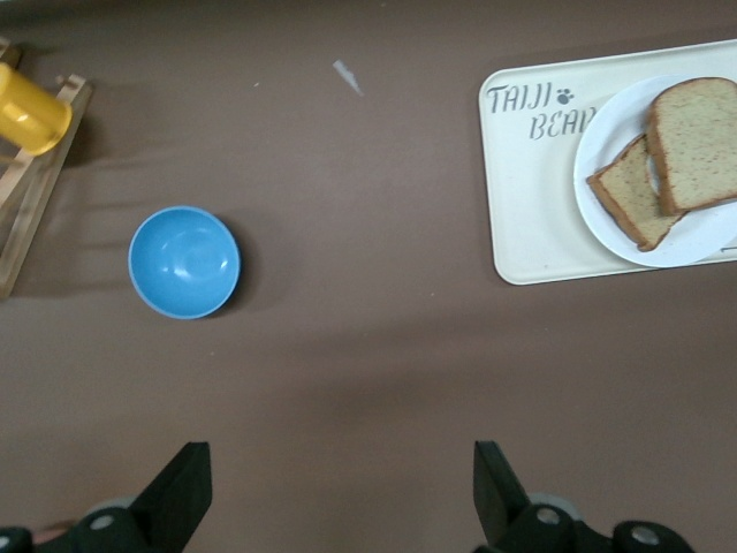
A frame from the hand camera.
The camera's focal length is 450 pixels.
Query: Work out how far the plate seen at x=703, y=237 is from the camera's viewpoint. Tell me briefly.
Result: 537 mm.
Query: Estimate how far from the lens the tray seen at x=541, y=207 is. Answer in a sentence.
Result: The camera is 560 mm from the tray seen at x=541, y=207.
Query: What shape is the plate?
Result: The plate is round.
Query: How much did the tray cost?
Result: I can't tell the tray's price from a photo.
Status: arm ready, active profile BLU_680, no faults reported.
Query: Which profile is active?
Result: BLU_680
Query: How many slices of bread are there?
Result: There are two slices of bread.
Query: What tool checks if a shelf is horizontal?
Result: A spirit level
